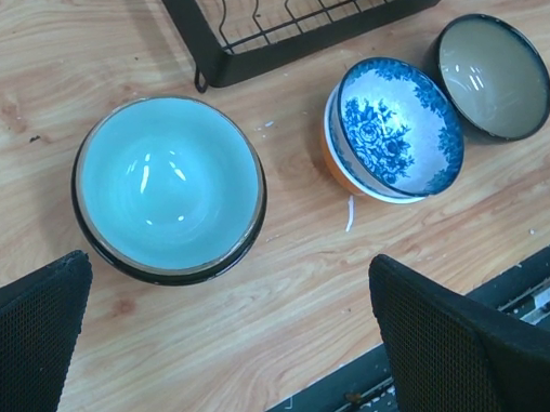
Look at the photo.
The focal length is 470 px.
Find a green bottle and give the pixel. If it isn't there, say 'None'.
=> None
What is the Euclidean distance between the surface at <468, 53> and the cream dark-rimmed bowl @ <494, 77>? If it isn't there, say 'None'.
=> About 0.036 metres, straight-line.
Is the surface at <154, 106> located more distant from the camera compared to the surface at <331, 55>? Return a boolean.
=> false
